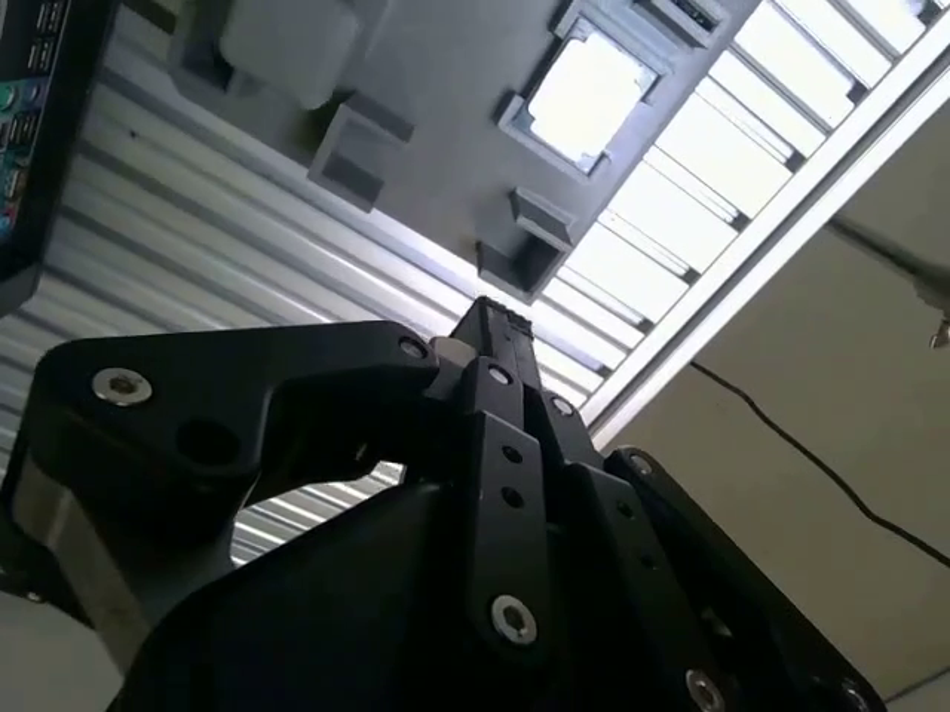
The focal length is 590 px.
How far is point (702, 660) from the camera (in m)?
0.070
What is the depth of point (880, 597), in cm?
171.5
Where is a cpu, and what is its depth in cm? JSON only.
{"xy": [590, 92], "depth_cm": 27.1}
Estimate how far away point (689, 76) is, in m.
0.280
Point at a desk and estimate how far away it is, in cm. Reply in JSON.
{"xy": [713, 149], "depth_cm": 30.7}
